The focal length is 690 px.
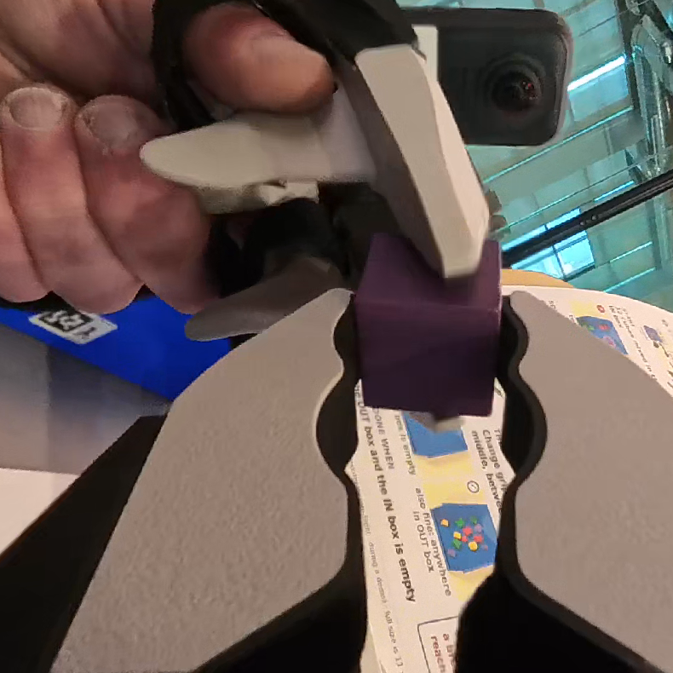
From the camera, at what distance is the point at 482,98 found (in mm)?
238

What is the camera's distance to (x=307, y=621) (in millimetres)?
69

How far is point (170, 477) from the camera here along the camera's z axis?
8.7 cm

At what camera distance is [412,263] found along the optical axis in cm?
12.6

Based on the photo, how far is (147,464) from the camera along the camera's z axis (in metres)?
0.090

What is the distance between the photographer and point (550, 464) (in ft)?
0.274

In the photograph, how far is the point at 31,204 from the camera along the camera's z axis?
0.590 feet
